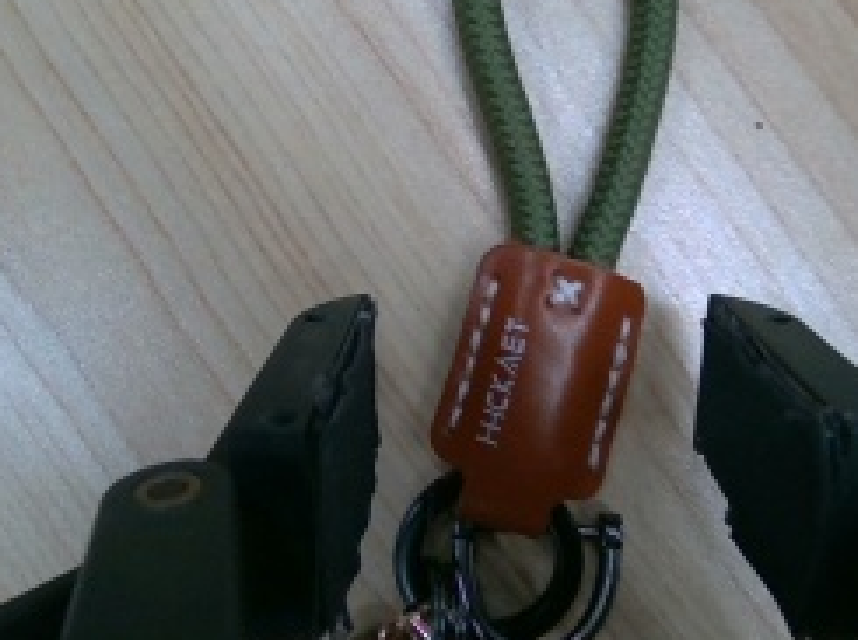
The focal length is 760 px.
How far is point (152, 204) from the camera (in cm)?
11.8
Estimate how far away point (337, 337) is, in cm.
8.5
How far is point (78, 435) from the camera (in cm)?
11.8
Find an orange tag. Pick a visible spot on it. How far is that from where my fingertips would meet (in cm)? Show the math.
Where the fingertips would meet: pixel (535, 355), depth ≈ 11.2 cm
Orange tag: pixel (551, 330), depth ≈ 10.5 cm
Forward = object depth - fingertip depth = 10.5 - 11.2 = -0.7 cm
Right of the fingertips ≈ 0.2 cm
Down from the fingertips ≈ -0.4 cm
Total distance = sqrt(forward^2 + right^2 + down^2) = sqrt((-0.7)^2 + 0.2^2 + (-0.4)^2) = 0.8 cm
